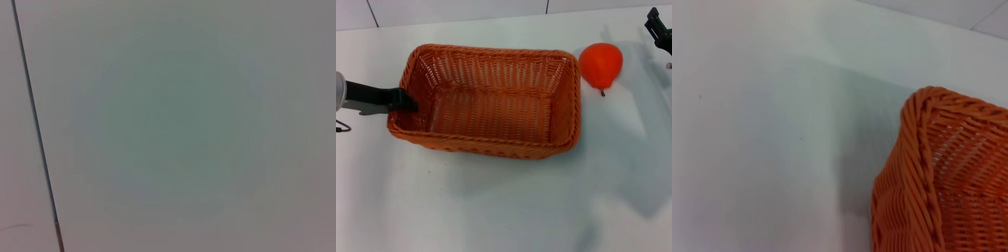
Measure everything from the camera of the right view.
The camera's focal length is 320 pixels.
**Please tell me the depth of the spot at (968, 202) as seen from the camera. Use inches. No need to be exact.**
11 in or so.

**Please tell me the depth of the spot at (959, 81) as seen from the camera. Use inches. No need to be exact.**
16 in or so.

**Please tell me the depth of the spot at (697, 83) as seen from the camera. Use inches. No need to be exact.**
9 in or so.

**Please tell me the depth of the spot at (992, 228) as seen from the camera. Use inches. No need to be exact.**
11 in or so.

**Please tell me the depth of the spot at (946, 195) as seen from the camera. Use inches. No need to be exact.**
11 in or so.

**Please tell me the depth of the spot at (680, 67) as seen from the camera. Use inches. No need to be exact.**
9 in or so.

